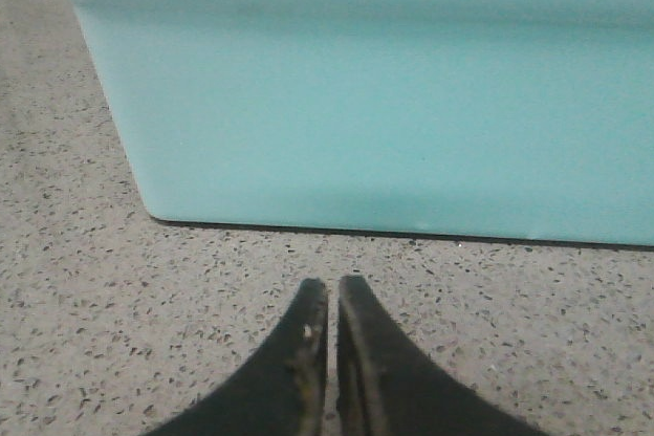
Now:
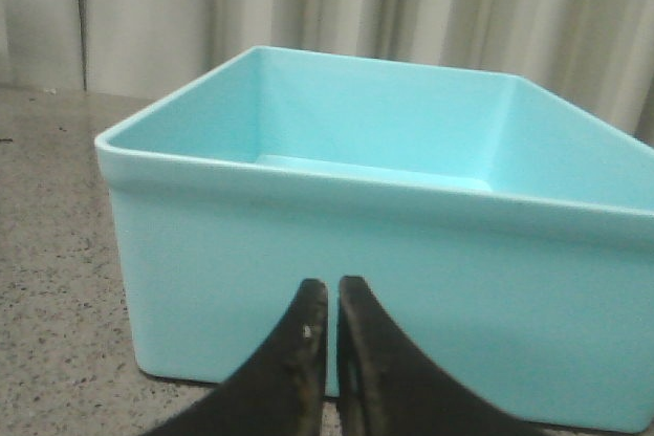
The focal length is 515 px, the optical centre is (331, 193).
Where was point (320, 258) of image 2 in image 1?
[325, 73]
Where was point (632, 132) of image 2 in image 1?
out of view
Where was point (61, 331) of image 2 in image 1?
[65, 187]
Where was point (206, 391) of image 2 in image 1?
[221, 233]
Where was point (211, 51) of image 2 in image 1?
out of view
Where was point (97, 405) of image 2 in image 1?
[110, 250]
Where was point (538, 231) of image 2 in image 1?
[584, 13]
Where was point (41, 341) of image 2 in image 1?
[45, 196]
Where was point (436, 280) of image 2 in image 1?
[460, 89]
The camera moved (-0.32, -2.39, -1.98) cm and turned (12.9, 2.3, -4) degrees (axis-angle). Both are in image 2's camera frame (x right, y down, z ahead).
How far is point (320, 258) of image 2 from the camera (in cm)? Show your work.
Same point in image 1: (325, 73)
Lens distortion: small
Without the rotation = (325, 73) rotated by (-12.9, -2.3, 4) degrees = (309, 190)
Disparity in y = 190 - 258 = -68 px
Pixels from centre = 190 - 193 = -3 px
Depth = (focal length * move down - pixels from centre * move ahead) / disparity = (515 * (-2.39) - (-3) * (-1.98)) / (-68) = (-1230.85 - 5.94) / (-68) = -1236.79 / (-68) = 18.2 cm
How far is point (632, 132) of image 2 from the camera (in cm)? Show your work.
Same point in image 1: out of view, so can't triangulate
Estimated depth ≈ 65.6 cm
